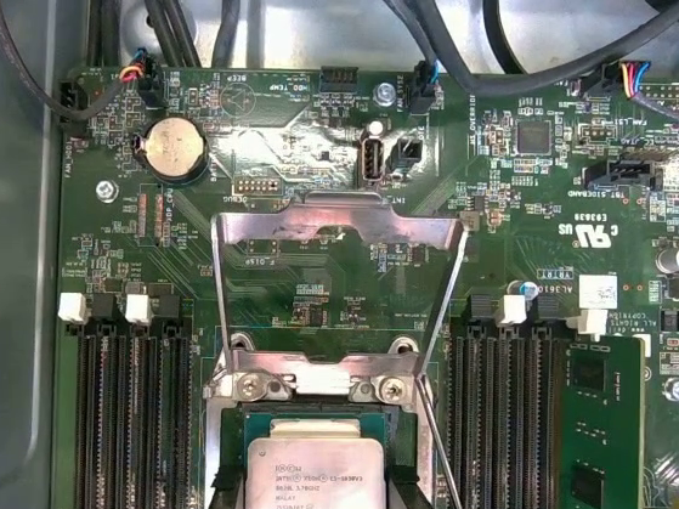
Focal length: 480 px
[INFO] the chip @ column 535, row 134 - width: 12 mm
[INFO] camera-to-green motherboard @ column 504, row 164 distance: 165 mm
